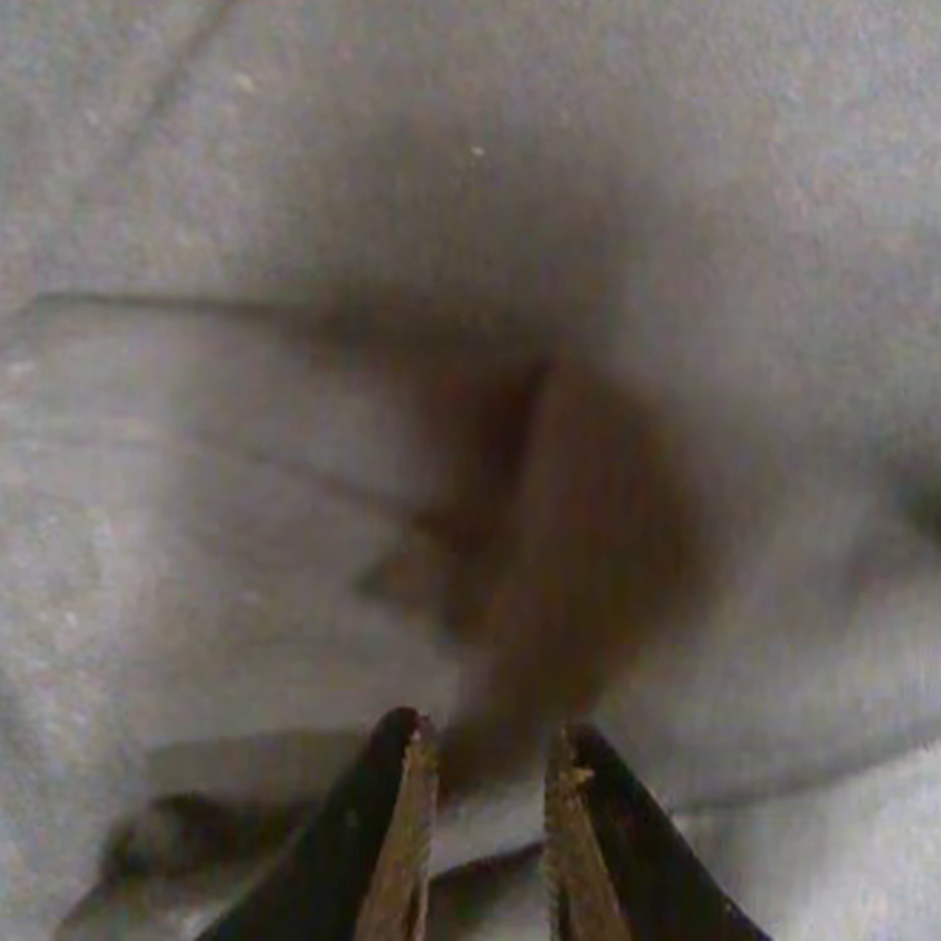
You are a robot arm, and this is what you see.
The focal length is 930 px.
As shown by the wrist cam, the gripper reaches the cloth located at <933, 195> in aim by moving up.
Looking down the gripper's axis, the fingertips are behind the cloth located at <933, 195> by 3 in.
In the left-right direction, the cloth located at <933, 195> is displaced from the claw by 3 in to the right.
